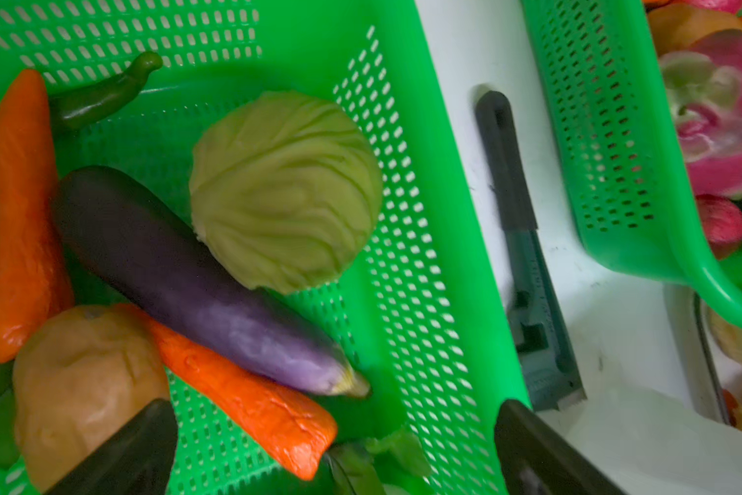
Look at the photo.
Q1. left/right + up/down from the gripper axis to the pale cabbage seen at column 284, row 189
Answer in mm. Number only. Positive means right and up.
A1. (-21, 41)

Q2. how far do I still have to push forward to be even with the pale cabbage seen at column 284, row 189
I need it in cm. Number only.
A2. 7.0

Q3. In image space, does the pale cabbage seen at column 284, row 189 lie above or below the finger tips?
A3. above

